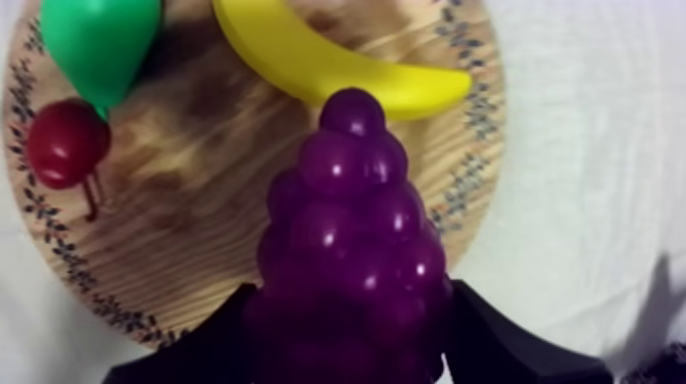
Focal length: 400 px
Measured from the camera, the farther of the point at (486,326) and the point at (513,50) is the point at (513,50).
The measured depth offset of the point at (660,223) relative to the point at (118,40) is 12 cm.
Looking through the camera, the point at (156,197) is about 22 cm away.
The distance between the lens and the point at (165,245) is 23 cm.
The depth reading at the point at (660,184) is 27 cm.
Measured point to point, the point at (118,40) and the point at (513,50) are 23 cm apart.
